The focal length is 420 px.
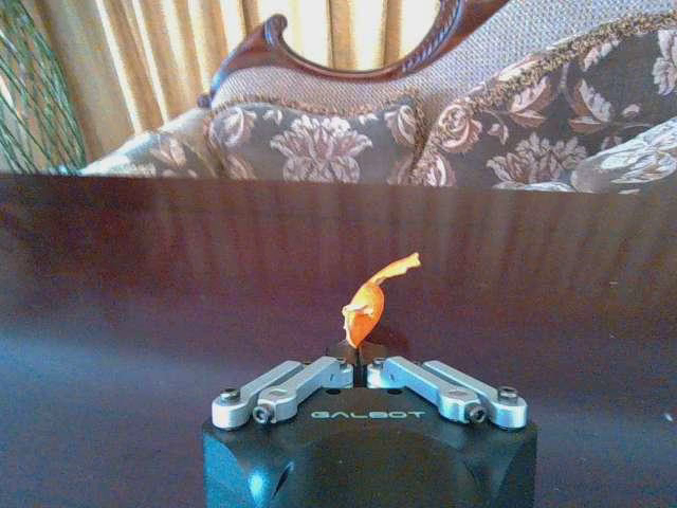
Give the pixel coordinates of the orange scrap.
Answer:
[370, 301]

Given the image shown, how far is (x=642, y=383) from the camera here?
19.4cm

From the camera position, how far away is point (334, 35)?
6.220ft

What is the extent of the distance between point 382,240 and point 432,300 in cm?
7.5

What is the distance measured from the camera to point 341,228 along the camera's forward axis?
12.97 inches

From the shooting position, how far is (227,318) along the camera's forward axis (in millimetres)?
249

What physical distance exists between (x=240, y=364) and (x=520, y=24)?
1422 millimetres

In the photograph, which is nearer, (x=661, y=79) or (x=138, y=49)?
(x=661, y=79)

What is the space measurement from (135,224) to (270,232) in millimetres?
124

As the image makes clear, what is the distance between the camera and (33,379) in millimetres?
218

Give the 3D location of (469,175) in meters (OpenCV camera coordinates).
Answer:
(0.398, -0.239, 1.215)

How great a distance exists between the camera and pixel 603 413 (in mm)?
182

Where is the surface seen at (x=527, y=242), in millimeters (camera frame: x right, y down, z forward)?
(139, -10, 297)

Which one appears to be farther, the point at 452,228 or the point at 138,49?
the point at 138,49

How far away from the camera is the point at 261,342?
9.05 inches

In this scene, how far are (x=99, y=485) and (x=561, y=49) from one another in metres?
1.34

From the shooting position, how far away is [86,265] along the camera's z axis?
308 millimetres

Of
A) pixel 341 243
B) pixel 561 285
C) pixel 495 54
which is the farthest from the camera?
pixel 495 54
